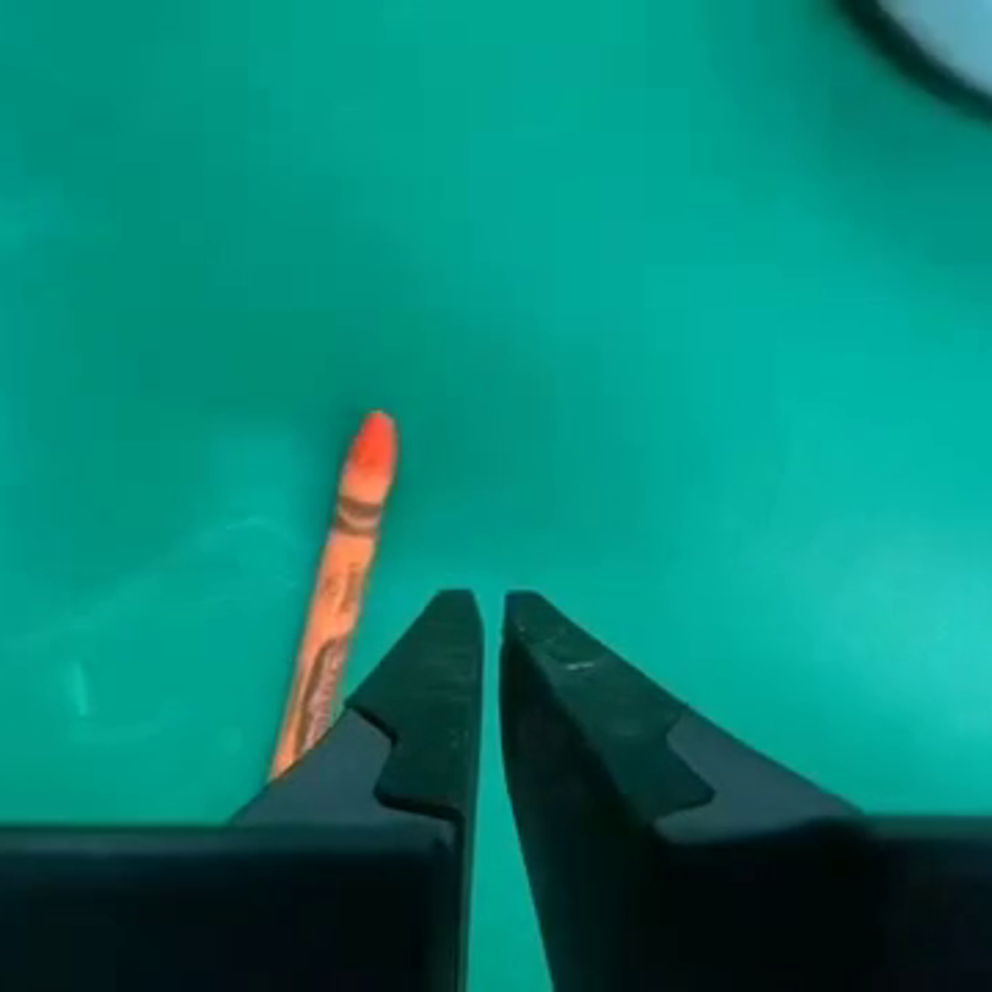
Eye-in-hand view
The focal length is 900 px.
fingers to the thin orange-red crayon at [337, 585] forward along the gripper's pointing direction (mm): 51
the thin orange-red crayon at [337, 585] left/right of gripper: left
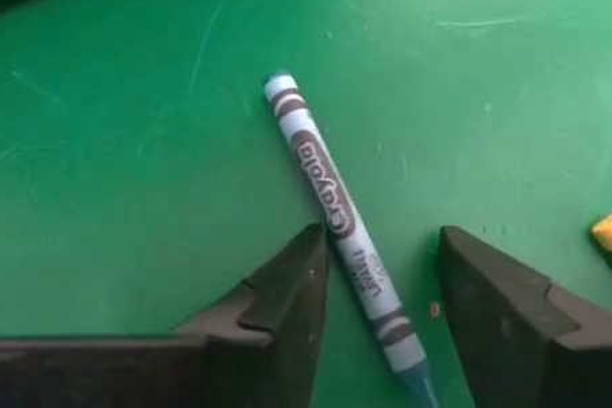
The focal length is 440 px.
the blue crayon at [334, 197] left/right of gripper: left
